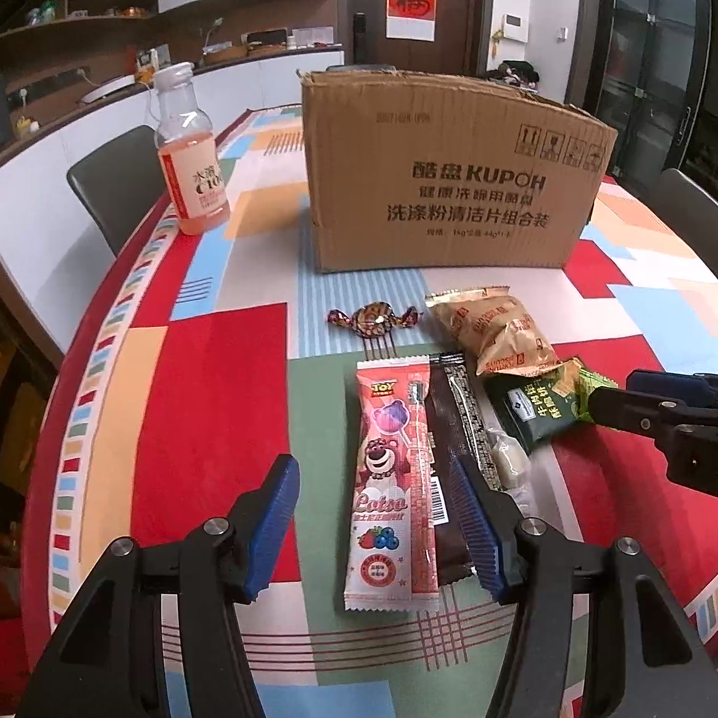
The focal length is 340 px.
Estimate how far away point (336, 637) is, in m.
0.121
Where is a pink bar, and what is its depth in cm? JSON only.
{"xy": [387, 486], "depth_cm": 14.4}
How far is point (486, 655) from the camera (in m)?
0.113
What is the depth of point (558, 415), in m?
0.178
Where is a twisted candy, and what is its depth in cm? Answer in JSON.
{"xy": [373, 321], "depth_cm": 21.4}
